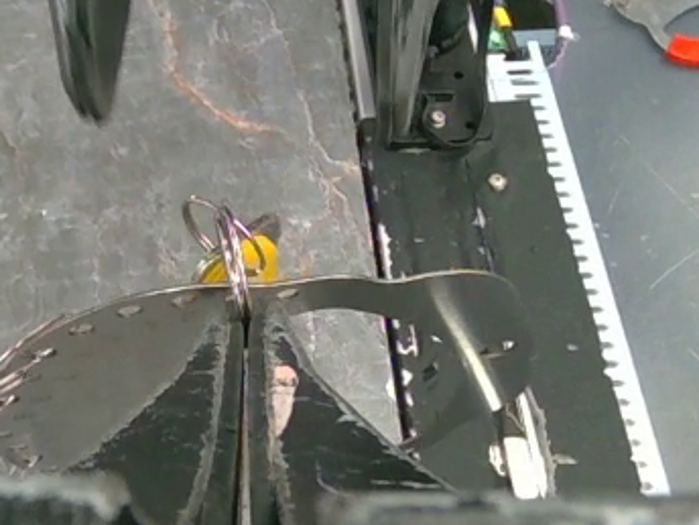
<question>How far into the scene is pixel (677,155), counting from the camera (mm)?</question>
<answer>570mm.</answer>
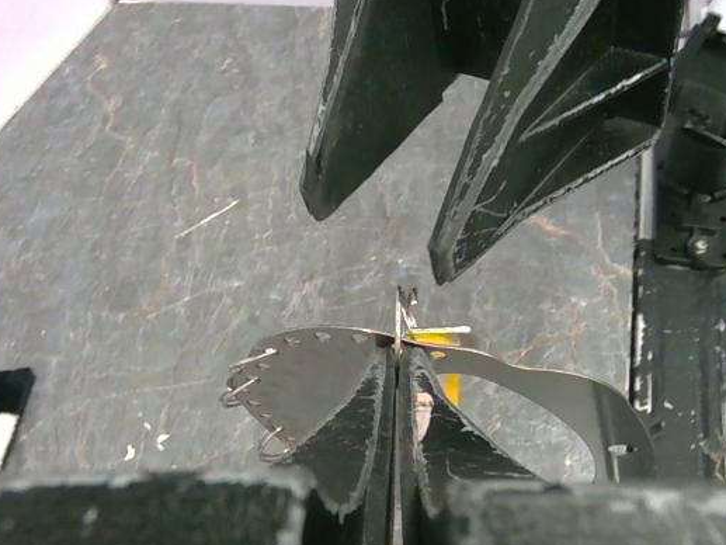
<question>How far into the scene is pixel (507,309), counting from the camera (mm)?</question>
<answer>481mm.</answer>
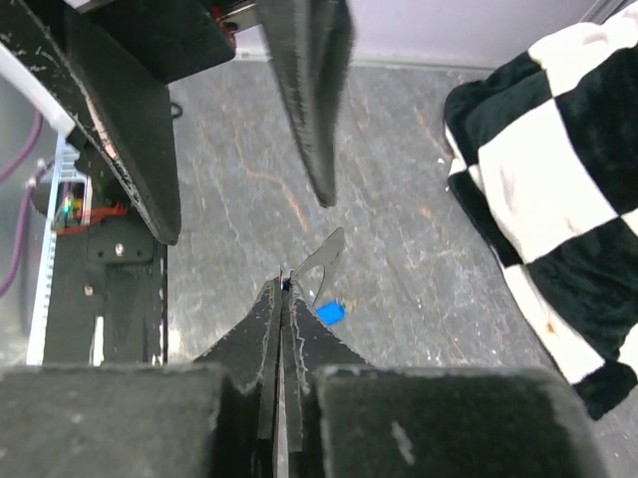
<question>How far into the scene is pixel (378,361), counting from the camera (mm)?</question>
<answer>479mm.</answer>
